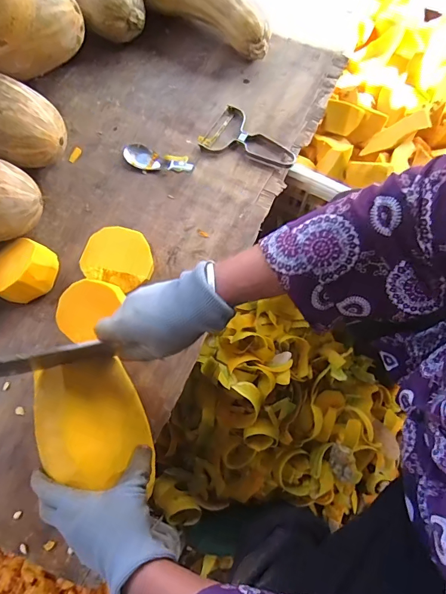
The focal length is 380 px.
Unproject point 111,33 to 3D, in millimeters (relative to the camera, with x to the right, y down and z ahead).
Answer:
(-184, -436, 691)

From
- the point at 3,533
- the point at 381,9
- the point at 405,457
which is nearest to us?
the point at 405,457

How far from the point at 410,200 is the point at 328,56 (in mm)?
515

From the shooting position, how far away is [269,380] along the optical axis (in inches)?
23.42

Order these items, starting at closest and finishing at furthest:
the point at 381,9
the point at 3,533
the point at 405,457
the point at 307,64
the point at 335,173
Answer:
the point at 405,457
the point at 3,533
the point at 335,173
the point at 307,64
the point at 381,9

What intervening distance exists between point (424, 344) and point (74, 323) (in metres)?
0.445

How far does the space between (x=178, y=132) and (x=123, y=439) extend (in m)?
0.489

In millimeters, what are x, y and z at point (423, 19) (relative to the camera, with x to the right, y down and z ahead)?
(397, -540, 800)

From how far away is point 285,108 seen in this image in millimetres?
660

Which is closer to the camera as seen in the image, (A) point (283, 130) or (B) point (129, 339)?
(B) point (129, 339)

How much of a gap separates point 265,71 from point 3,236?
50.5 centimetres

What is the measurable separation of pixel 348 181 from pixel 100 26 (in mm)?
485

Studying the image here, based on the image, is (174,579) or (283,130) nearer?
(174,579)

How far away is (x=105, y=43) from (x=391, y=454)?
904 mm

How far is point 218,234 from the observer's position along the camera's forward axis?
0.586 metres

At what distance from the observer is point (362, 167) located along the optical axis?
0.630 metres

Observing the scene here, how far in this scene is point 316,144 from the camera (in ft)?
2.170

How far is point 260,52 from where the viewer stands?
67.5cm

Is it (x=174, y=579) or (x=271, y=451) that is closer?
(x=174, y=579)

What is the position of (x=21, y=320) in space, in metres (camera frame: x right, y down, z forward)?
(-0.284, 0.038, 0.546)

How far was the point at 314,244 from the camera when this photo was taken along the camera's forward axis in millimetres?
330

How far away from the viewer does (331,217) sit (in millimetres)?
330

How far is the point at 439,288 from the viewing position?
1.112 feet
